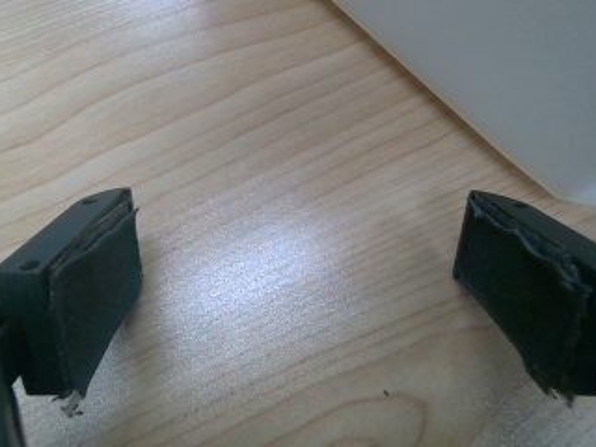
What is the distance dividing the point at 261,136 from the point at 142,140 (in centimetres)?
4.2

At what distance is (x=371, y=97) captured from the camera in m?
0.155

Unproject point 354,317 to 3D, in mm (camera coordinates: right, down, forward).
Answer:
(17, 28, 120)

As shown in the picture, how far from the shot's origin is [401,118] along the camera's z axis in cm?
15.2

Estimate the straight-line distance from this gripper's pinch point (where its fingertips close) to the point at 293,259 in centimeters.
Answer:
1.7

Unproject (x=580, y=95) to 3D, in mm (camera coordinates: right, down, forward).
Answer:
(75, -34, 112)

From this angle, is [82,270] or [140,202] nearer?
[82,270]

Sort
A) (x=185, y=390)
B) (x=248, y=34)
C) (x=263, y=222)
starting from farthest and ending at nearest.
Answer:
(x=248, y=34) → (x=263, y=222) → (x=185, y=390)

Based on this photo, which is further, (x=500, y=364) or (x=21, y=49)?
(x=21, y=49)

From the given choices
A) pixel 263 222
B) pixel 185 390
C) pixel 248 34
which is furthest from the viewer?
pixel 248 34

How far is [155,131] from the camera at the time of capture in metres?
0.142

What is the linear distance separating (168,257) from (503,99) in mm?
116

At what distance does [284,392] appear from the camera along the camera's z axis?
0.110 meters

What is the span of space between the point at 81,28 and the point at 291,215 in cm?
11.9

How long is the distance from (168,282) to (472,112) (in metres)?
0.116

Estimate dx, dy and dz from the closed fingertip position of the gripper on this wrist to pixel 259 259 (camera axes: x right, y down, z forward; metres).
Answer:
(-0.015, 0.009, 0.013)

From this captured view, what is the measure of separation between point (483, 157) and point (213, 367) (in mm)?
116

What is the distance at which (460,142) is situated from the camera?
0.150m

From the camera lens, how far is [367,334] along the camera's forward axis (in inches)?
4.67

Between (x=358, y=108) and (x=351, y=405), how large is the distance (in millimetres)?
102

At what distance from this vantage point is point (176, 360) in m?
0.111

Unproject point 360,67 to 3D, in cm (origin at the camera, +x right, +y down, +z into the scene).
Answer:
(2.4, -6.1, 16.1)

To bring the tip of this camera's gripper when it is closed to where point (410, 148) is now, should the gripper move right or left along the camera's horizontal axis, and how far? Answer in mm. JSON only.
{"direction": "right", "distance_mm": 37}

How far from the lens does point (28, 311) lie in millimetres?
64

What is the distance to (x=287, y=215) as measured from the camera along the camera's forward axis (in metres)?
0.132

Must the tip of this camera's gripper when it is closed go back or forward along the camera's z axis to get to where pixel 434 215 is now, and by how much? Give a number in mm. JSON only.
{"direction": "forward", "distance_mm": 25}
